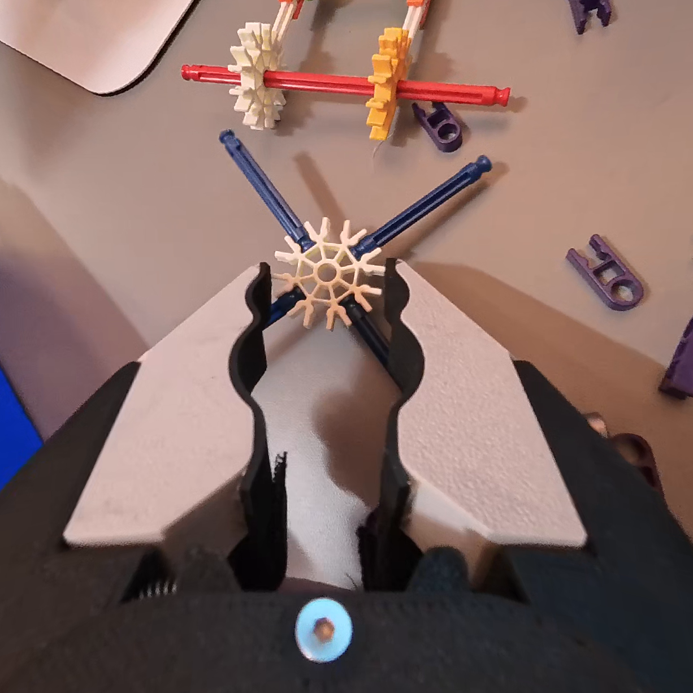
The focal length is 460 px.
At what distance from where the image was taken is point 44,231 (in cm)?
22.4

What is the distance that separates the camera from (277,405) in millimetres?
168

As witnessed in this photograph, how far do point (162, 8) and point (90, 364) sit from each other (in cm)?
18.7

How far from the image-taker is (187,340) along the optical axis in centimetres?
9.8

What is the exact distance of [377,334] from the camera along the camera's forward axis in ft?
0.501

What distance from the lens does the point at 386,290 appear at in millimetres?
128

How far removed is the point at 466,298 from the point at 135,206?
0.519ft

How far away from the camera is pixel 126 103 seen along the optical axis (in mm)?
221

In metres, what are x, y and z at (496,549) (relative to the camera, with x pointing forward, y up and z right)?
(0.065, -0.027, 0.020)

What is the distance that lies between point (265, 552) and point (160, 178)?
0.167 metres

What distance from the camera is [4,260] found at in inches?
9.02

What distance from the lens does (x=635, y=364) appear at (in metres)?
0.135

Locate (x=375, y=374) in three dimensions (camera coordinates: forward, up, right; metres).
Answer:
(0.159, -0.009, 0.009)

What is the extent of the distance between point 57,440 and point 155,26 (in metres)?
0.239

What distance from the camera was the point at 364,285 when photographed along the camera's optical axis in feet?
0.479

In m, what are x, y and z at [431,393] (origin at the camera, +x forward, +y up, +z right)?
(0.087, -0.008, 0.015)

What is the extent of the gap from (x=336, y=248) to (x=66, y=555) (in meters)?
0.112
